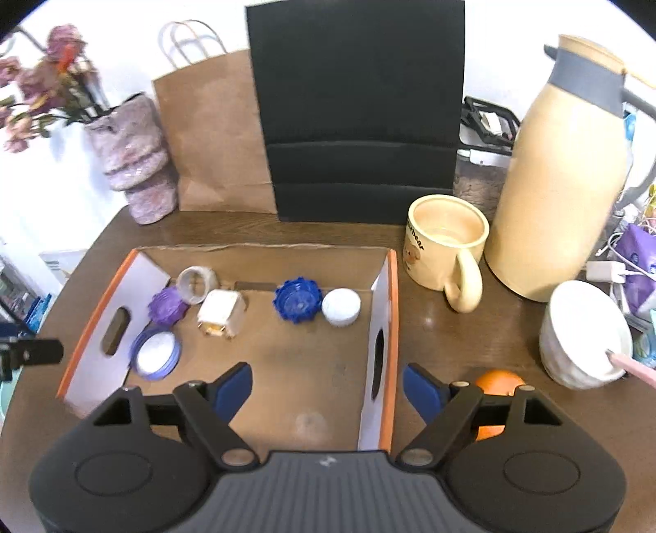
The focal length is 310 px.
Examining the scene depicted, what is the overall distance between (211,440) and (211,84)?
1.534 ft

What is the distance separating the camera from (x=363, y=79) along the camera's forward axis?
0.28 meters

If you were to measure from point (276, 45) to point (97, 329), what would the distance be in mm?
393

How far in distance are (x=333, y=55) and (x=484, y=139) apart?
0.696 ft

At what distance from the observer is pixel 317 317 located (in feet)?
1.12

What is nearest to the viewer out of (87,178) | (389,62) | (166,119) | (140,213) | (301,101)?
(389,62)

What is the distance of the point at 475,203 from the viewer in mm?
394

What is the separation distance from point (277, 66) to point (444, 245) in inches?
11.28

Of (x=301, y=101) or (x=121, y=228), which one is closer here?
(x=301, y=101)

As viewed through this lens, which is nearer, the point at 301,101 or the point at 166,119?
the point at 301,101

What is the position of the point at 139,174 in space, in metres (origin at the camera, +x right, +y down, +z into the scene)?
(-0.328, -0.211, 0.421)

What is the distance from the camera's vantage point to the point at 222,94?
13.87 inches

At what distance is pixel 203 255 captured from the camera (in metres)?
0.35

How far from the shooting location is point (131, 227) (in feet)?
1.70

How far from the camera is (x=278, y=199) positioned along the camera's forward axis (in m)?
0.44

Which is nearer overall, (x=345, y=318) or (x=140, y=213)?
(x=345, y=318)

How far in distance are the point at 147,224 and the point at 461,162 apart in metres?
0.56

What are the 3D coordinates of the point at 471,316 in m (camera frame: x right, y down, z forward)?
(0.165, 0.023, 0.326)

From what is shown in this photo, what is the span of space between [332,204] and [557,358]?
351 mm

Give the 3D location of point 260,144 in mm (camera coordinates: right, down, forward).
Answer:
(-102, -223, 401)

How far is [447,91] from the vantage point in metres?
0.27

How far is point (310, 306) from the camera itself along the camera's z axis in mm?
329

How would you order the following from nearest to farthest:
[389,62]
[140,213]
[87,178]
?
1. [389,62]
2. [140,213]
3. [87,178]
